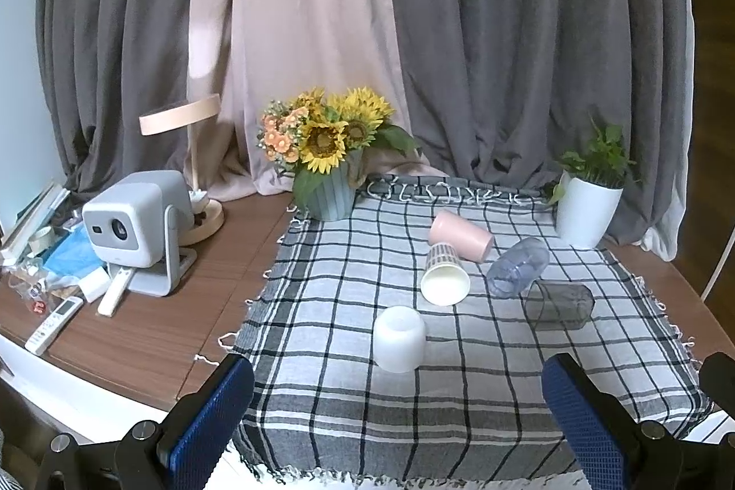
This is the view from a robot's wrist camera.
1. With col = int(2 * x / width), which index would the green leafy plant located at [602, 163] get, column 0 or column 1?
column 1
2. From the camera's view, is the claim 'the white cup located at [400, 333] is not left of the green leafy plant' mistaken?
yes
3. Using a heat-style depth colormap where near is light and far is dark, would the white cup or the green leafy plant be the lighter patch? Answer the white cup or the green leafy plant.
the white cup
